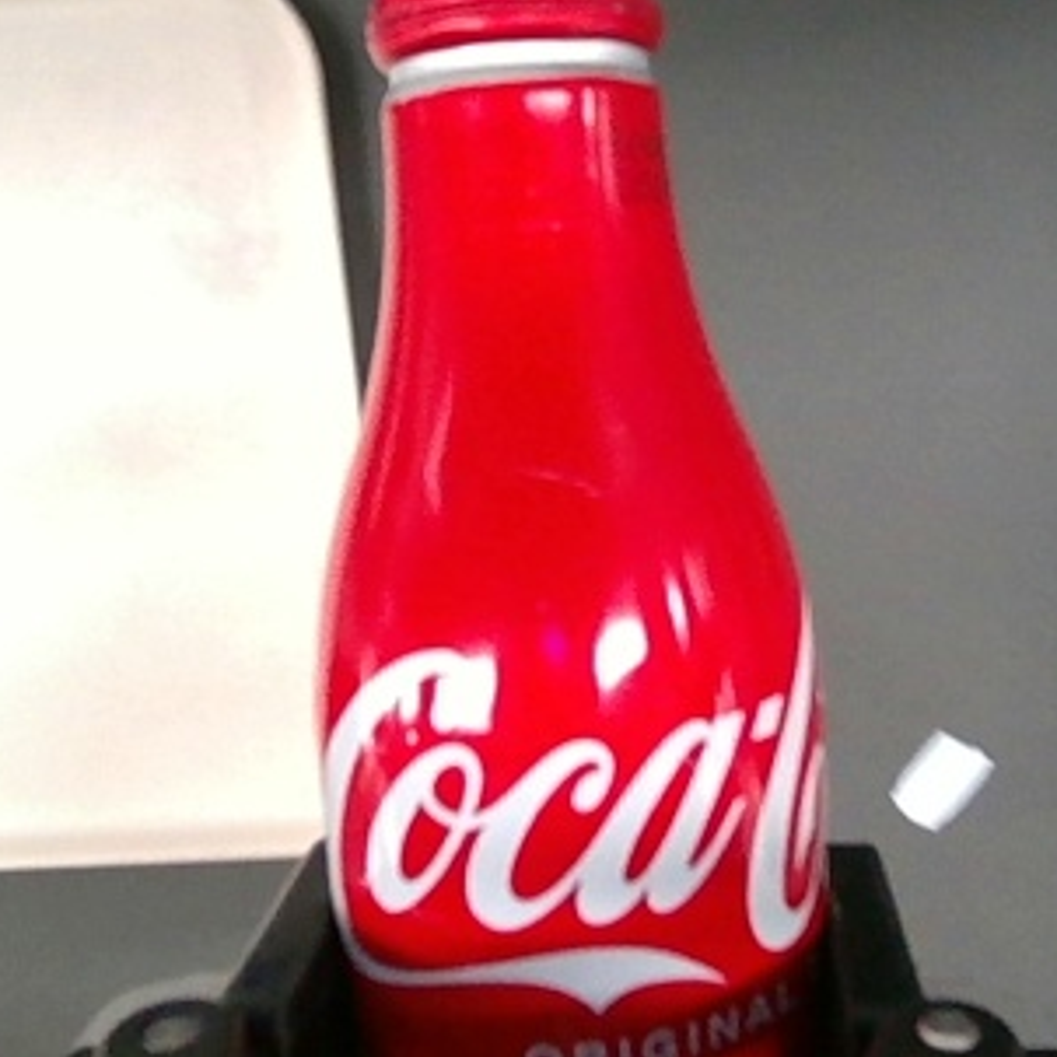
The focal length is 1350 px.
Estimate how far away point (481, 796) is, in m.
0.111
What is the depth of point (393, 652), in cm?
11.5
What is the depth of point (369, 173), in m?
0.384
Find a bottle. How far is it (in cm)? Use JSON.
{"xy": [572, 750], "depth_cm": 11.0}
